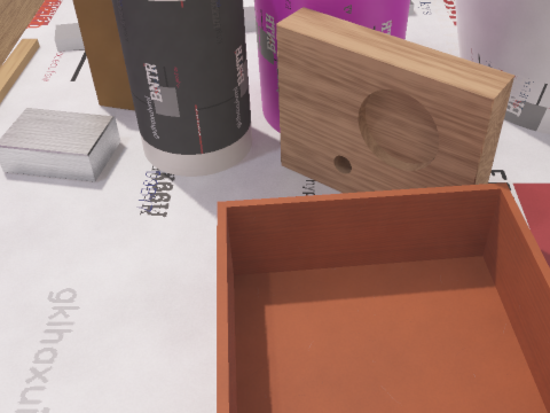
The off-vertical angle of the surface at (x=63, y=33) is 88°.
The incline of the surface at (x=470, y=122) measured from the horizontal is 90°.
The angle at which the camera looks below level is 42°.
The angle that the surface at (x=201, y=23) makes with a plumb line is 0°.
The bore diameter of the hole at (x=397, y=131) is 43 mm.
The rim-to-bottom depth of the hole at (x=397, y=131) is 7 mm.
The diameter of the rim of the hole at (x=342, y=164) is 11 mm.
